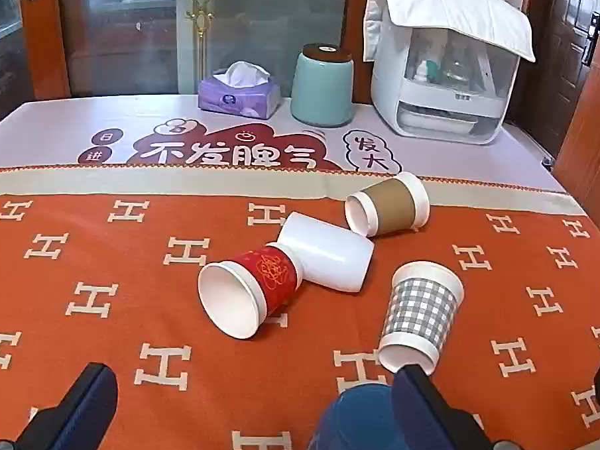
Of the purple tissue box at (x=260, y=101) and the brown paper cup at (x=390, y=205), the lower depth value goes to the brown paper cup.
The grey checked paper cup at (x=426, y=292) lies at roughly 34.3 centimetres from the camera.
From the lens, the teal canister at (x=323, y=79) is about 67.0 centimetres away.
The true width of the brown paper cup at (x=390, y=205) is 6.3 centimetres.
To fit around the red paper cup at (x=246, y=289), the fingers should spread 6.1 centimetres.
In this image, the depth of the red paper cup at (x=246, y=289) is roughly 33.7 centimetres.
